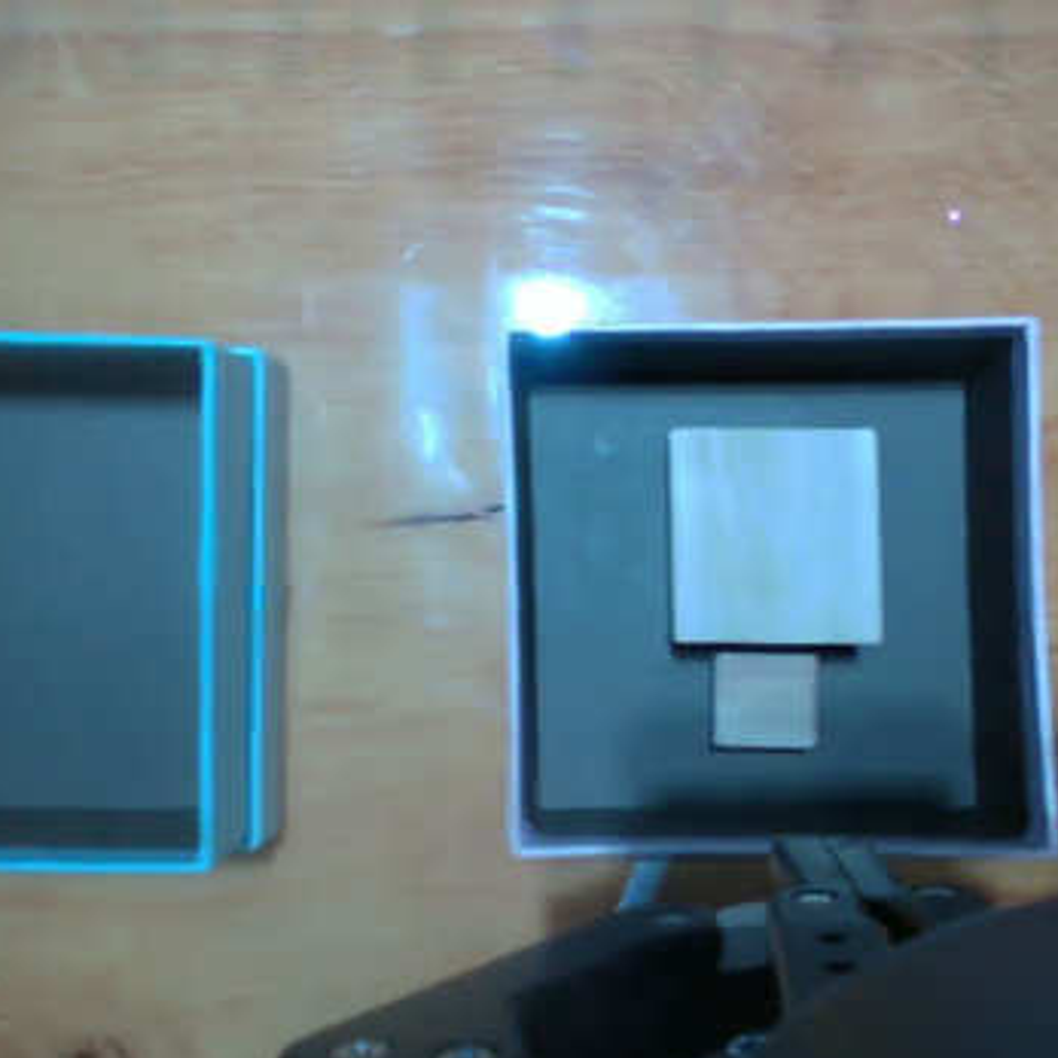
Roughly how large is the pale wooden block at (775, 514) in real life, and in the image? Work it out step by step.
Physical size ~ 5.9 cm
Edge pixels: (775, 431), (775, 644)
Size in pixels = 644 - 431 = 213 px
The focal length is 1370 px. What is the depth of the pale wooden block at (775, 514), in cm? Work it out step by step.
Distance = focal length * physical size / size in pixels = 1370 * 5.9 / 213 = 37.9 cm
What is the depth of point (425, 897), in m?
0.451
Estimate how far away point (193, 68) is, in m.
0.451
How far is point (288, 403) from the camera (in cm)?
45.1
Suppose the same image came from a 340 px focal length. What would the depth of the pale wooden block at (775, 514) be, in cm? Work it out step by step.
Distance = focal length * physical size / size in pixels = 340 * 5.9 / 213 = 9.4 cm
